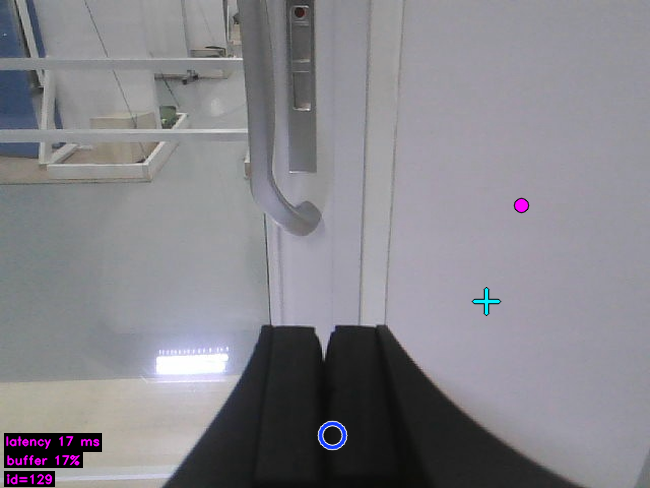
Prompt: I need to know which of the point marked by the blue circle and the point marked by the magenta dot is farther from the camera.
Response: the point marked by the magenta dot

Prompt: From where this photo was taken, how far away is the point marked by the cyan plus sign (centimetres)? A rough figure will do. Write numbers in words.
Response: sixty-two centimetres

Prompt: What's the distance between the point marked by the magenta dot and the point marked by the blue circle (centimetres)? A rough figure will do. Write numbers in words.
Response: fifty-three centimetres

